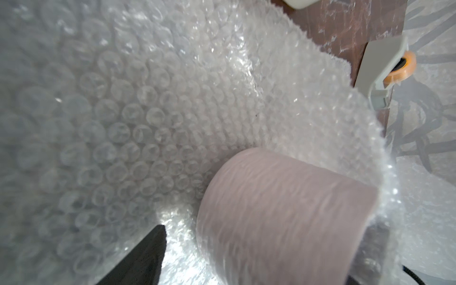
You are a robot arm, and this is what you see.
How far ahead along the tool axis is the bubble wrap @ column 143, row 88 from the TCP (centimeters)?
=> 3
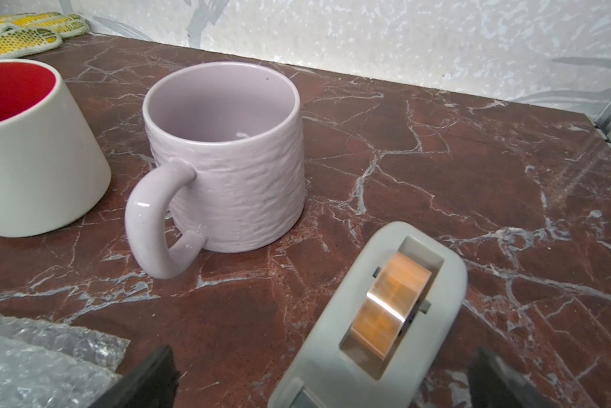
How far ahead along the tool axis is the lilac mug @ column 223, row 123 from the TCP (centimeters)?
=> 16
